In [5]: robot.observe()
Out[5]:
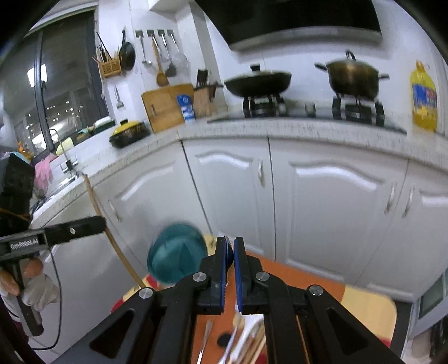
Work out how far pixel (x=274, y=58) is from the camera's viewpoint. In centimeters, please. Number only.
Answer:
74.3
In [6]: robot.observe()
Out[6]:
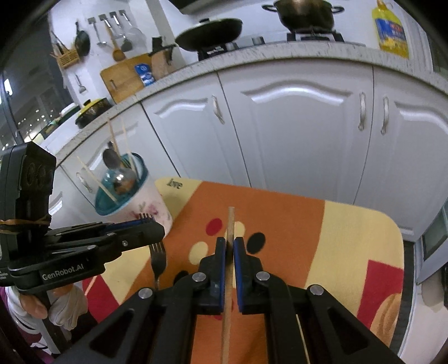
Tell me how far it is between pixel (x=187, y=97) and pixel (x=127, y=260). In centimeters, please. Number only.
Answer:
55.8
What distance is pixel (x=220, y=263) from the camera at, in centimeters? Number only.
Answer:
9.0
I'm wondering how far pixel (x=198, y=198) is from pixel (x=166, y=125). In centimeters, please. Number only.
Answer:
53.3
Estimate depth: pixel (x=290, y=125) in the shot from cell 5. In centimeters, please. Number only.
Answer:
41.5
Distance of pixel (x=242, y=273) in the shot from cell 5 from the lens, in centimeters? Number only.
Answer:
8.3
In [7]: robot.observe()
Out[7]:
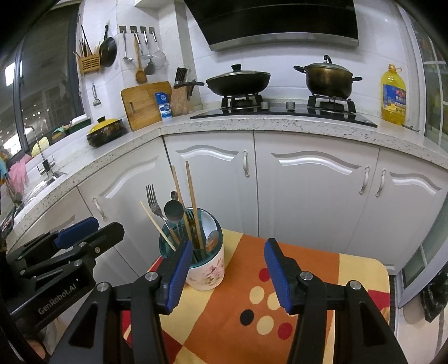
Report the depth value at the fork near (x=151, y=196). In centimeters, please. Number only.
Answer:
31.1
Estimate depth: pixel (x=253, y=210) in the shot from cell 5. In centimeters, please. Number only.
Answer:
74.3
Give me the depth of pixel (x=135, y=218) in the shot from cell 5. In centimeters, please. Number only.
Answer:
68.4
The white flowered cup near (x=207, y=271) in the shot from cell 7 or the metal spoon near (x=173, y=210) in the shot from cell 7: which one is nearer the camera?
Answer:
white flowered cup
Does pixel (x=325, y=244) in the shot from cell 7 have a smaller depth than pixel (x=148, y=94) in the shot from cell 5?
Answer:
yes
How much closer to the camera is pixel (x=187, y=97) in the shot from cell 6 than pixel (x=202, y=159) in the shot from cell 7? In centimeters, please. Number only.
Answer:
18.8
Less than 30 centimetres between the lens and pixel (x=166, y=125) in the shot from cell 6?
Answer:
no
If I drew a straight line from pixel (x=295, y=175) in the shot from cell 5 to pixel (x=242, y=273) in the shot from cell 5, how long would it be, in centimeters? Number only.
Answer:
50.0
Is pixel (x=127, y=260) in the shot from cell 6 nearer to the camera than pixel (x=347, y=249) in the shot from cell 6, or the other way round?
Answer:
pixel (x=347, y=249) in the shot from cell 6
